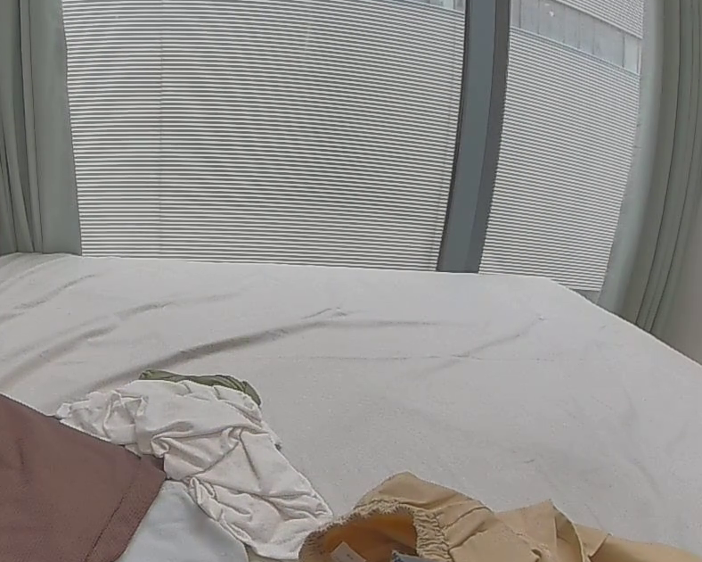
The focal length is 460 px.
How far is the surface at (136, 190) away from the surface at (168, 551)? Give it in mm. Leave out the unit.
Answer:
1262
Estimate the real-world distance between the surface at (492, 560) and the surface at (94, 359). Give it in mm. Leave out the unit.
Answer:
619
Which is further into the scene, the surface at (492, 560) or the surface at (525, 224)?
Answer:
surface at (525, 224)
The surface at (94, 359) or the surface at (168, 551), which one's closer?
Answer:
surface at (168, 551)
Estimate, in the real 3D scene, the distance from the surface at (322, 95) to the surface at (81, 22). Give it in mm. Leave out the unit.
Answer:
801
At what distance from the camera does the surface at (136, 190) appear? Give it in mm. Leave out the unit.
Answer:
1355
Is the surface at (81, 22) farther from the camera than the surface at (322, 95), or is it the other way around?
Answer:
surface at (322, 95)
